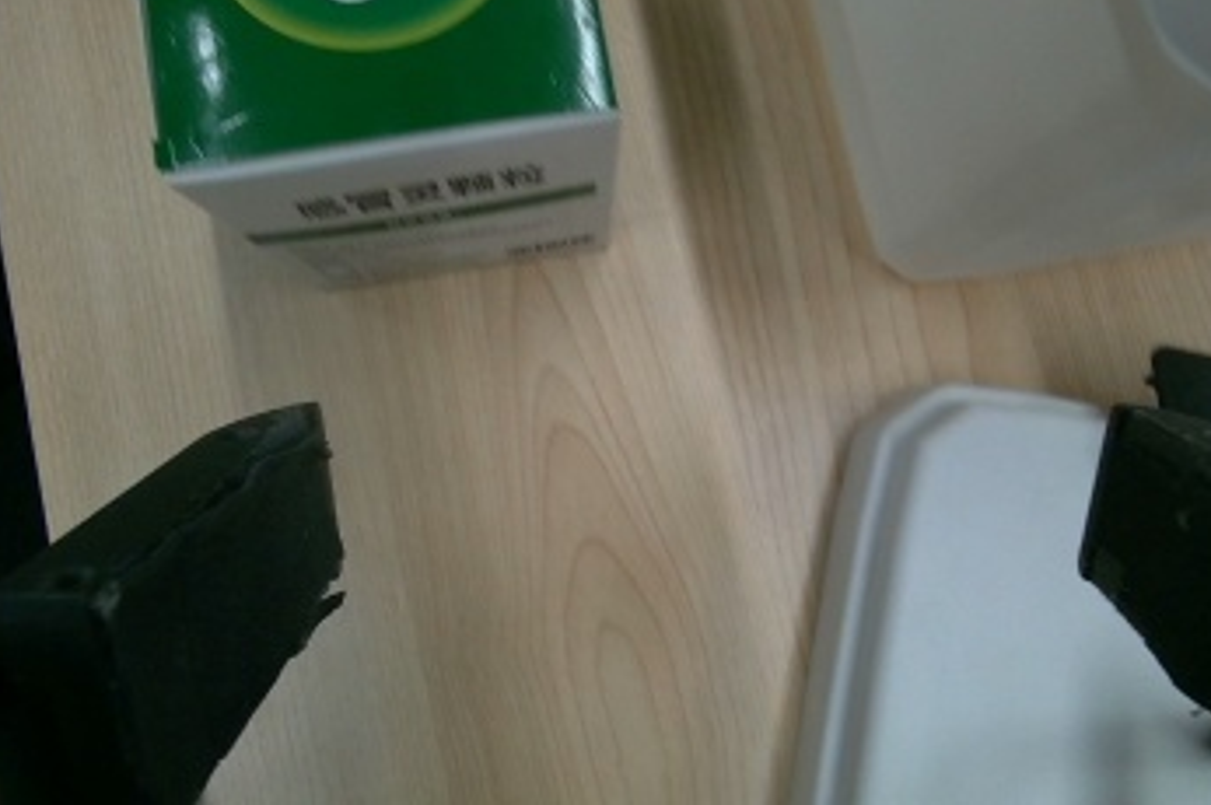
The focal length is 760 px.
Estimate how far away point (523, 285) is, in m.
0.199
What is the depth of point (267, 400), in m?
0.191
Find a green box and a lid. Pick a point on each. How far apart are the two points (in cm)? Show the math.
Green box: at (376, 106), depth ≈ 12.5 cm
Lid: at (974, 610), depth ≈ 17.0 cm
Offset in the image plane ≈ 15.3 cm
Depth offset = 17.0 − 12.5 = 4.5 cm
Total distance = √(offset in the image plane² + depth offset²) = √(15.3² + 4.5²) = 15.9 cm
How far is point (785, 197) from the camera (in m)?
0.207
